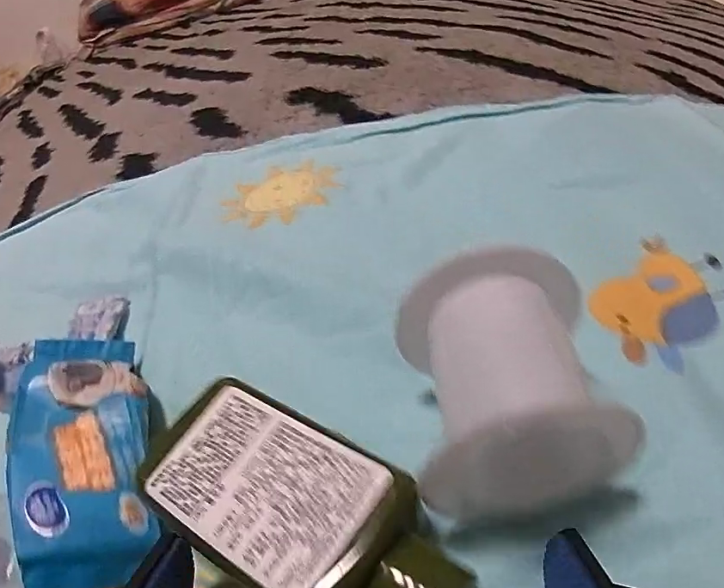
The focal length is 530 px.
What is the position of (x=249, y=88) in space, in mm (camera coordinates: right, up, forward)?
(-99, 189, 449)

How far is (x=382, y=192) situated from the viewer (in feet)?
0.80

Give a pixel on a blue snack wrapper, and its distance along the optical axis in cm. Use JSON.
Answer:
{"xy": [78, 466], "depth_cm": 12.5}

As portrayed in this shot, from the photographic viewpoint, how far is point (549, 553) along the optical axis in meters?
0.10

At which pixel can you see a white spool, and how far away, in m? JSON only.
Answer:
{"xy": [512, 388], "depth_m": 0.095}

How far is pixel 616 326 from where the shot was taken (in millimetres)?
155

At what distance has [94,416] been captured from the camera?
14.2cm

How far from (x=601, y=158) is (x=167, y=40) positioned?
1.02 metres

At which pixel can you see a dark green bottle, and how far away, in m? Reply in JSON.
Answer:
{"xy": [297, 509], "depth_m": 0.101}

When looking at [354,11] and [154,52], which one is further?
[154,52]

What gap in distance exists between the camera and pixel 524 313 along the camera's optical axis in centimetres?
10.9

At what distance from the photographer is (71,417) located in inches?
5.48

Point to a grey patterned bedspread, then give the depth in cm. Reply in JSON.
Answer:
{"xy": [366, 53], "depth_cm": 46.3}

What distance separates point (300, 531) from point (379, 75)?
37.4 cm

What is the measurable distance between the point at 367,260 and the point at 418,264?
2.0 centimetres

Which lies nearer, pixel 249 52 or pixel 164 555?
pixel 164 555

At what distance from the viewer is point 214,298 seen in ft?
0.67

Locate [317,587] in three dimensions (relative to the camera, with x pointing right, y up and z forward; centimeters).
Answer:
(-0.9, -5.5, 8.8)

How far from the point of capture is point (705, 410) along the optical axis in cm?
12.4

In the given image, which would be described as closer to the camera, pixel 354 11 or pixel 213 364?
pixel 213 364

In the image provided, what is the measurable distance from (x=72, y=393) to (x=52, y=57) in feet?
5.93
